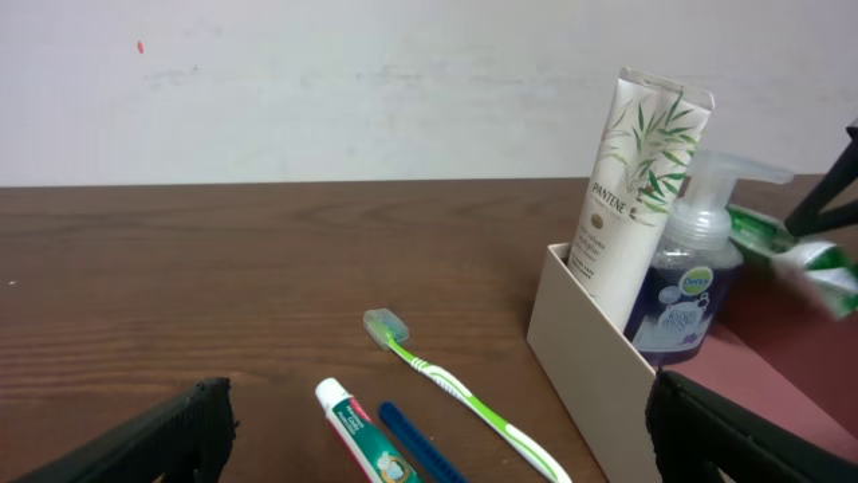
Is the strip of image to the left of the tube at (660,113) wider than the strip to its right? Answer: Yes
Suppose the tube was the goal and the gripper had been traveling to the left as the camera sees it. Has it overshot or stopped short? Answer: Overshot
